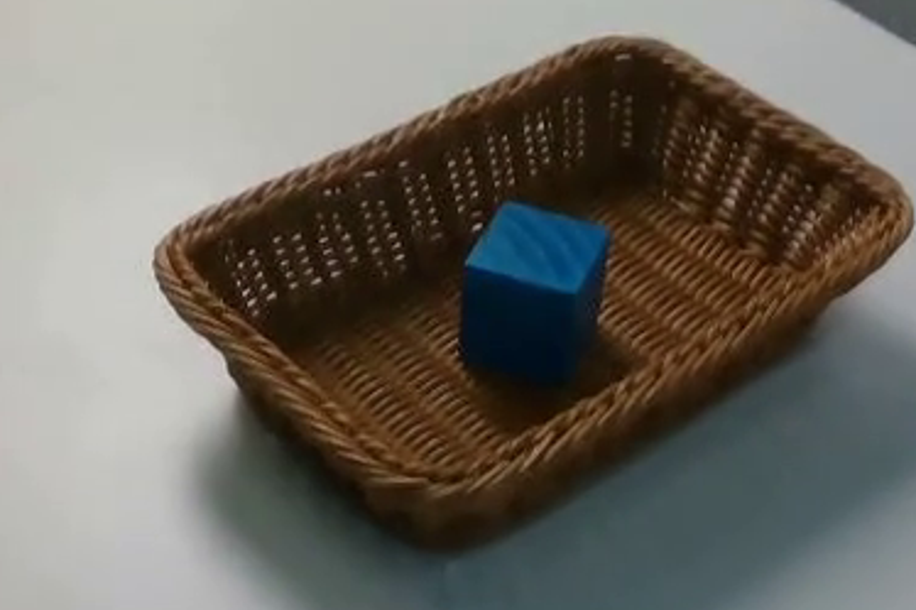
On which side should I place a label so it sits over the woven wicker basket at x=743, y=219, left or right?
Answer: Right
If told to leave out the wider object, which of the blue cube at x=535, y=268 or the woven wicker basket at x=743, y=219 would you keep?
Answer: The blue cube
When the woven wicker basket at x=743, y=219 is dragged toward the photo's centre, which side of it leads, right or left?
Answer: Left
